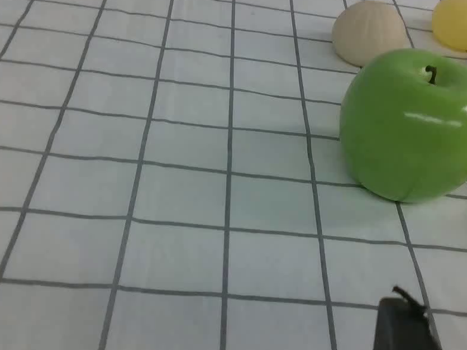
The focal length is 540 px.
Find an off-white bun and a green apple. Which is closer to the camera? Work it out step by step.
Off-white bun: pixel (368, 33), depth: about 38.1 cm
Green apple: pixel (416, 124), depth: about 26.0 cm
Depths: 26.0 < 38.1
Answer: green apple
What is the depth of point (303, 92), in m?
0.362
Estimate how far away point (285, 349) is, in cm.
23.1
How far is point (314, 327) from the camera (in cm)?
24.0
